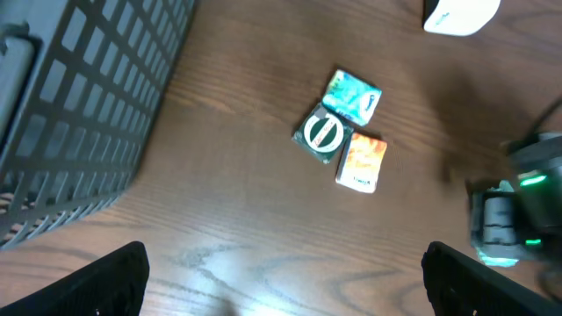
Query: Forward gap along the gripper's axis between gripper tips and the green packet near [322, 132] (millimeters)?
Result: 305
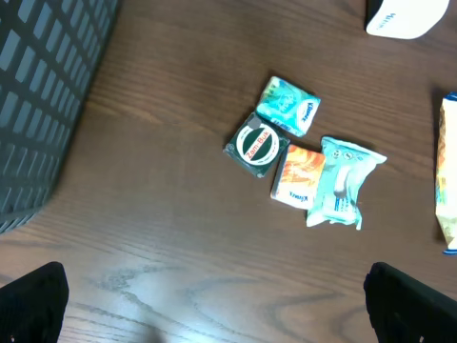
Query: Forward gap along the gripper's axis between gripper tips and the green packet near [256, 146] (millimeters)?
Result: 305
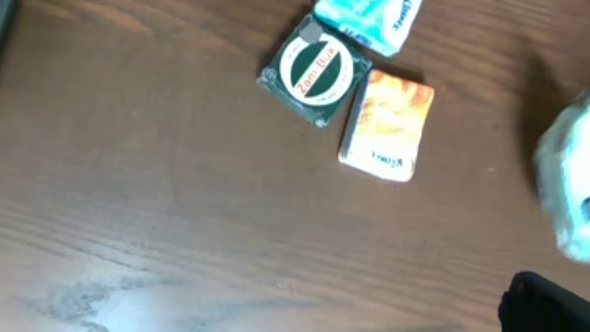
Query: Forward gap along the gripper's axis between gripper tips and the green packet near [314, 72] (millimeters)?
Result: 303
